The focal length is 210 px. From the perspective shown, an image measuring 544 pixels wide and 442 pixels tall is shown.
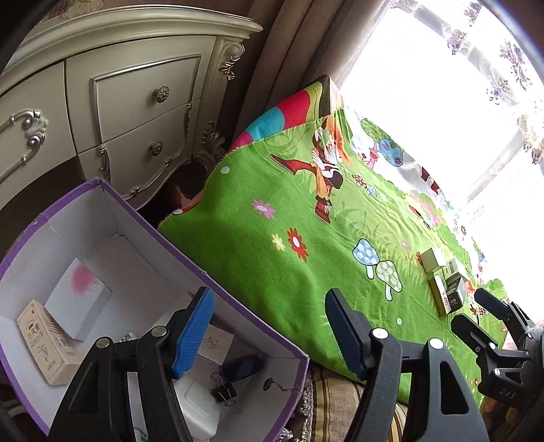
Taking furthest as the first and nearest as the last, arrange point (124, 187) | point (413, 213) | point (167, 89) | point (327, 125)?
point (413, 213) > point (327, 125) > point (124, 187) > point (167, 89)

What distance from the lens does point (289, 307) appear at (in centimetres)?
18.0

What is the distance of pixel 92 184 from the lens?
0.17 m

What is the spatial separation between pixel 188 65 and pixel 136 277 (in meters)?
0.36

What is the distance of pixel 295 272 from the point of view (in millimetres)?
192

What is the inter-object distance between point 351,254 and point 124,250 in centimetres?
31.5

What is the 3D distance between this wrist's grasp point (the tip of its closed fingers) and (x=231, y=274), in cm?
5.6

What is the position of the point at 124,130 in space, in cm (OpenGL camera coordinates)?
(-22.1, 16.2, -23.7)

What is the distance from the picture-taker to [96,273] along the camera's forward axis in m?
0.22

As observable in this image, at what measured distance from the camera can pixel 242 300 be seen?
0.574 ft

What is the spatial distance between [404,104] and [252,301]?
2.258 ft

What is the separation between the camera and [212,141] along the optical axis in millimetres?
484

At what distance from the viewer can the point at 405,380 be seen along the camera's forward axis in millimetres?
174

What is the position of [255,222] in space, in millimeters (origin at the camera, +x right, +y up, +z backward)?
(-11, 12, -190)

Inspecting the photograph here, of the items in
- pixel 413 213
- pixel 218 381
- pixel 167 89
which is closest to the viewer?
pixel 218 381

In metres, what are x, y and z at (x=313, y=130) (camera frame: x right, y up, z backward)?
(0.078, 0.181, -0.322)

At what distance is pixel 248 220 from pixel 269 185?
0.06 meters

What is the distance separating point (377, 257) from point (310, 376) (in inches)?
7.42

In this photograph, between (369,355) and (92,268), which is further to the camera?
(92,268)

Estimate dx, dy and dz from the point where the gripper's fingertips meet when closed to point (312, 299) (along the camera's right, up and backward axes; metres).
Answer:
(0.043, -0.026, -0.060)

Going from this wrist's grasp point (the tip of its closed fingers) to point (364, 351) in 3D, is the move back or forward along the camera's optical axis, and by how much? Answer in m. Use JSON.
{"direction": "back", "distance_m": 0.068}

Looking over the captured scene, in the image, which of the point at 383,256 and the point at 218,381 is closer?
the point at 218,381

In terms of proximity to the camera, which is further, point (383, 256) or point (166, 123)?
point (166, 123)

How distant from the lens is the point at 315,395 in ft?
0.51

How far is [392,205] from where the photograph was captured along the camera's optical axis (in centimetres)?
38.7

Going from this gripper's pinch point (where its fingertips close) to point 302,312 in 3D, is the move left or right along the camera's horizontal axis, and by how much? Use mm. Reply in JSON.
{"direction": "right", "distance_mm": 31}

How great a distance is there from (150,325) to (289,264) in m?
0.19
